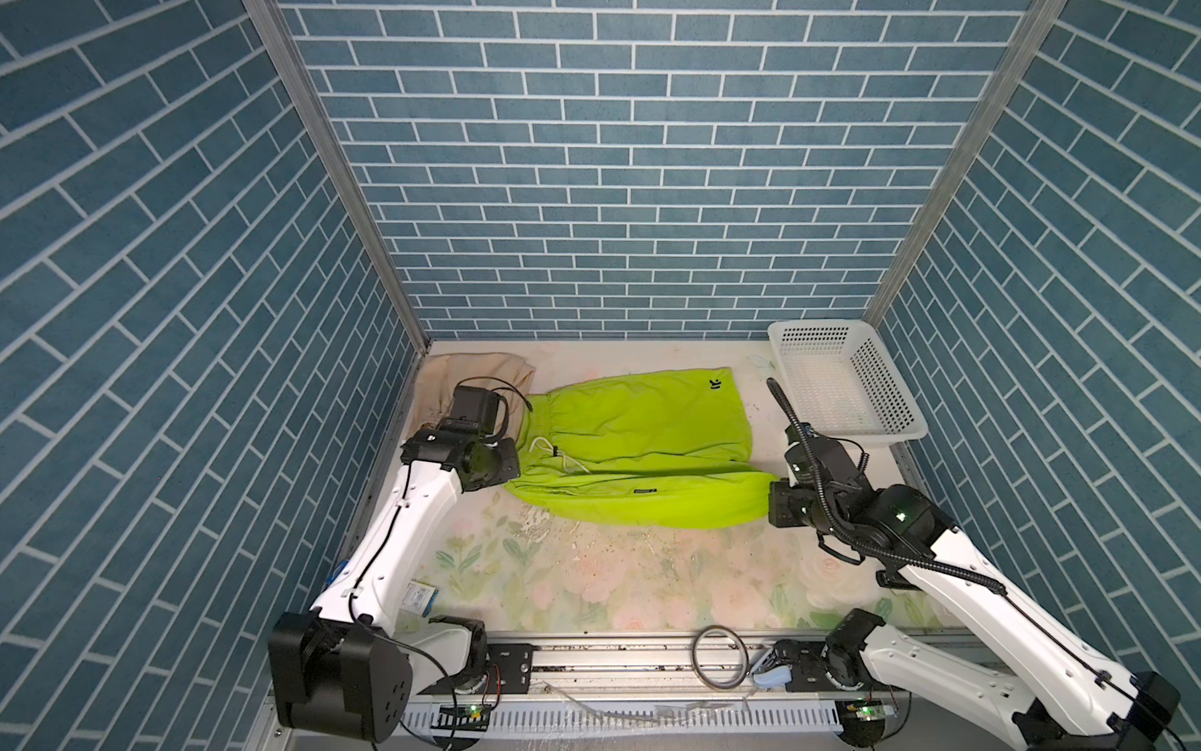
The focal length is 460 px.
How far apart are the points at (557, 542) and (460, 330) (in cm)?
67.5
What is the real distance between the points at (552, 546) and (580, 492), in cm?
15.9
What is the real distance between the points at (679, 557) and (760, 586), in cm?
15.3
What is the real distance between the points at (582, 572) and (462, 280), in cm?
74.5
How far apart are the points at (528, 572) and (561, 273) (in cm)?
67.6
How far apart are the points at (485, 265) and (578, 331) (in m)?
0.303
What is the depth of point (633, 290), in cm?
116.7
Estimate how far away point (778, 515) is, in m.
0.658
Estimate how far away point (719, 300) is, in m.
1.183
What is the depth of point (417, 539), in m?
0.480
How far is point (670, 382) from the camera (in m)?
1.159
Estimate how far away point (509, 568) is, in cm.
86.6
